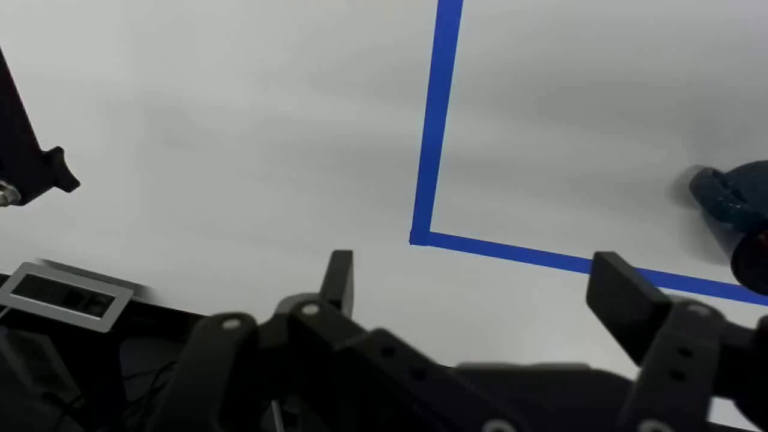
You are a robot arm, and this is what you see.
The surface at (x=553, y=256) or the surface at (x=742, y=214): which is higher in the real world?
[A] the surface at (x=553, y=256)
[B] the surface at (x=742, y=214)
B
